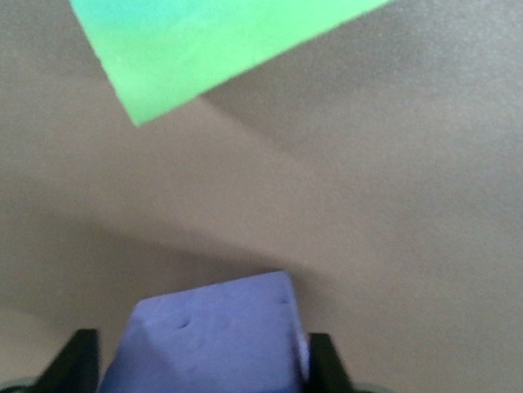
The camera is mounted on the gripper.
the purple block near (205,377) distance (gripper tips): 3.9 cm.
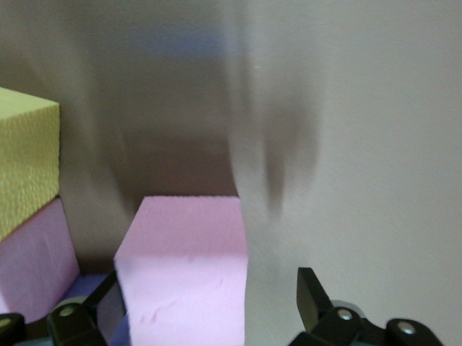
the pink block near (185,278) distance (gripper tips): 4.2 cm.
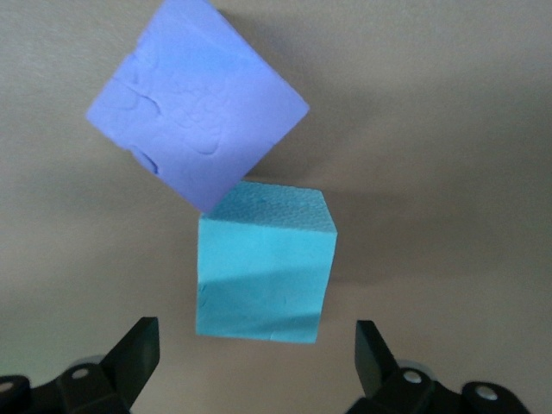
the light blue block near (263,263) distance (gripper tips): 4.6 cm.
